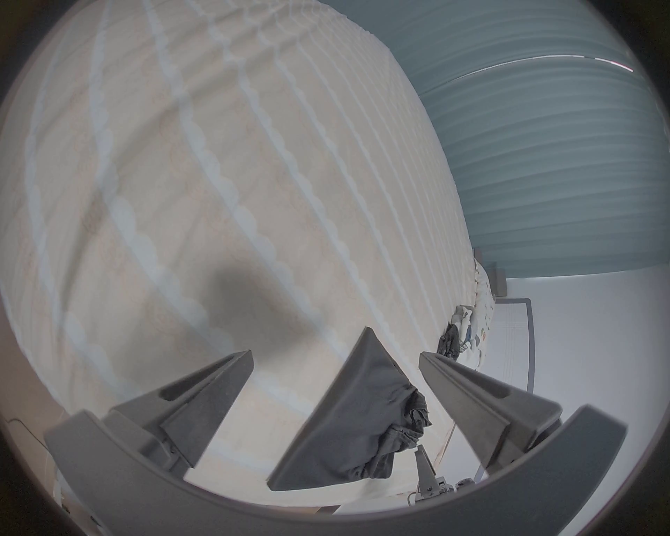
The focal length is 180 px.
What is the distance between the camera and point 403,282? ~0.313 m
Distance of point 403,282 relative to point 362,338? ~0.139 m
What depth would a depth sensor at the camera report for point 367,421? ~0.211 m
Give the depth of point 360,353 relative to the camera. ~0.216 m
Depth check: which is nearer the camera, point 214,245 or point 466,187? Point 214,245
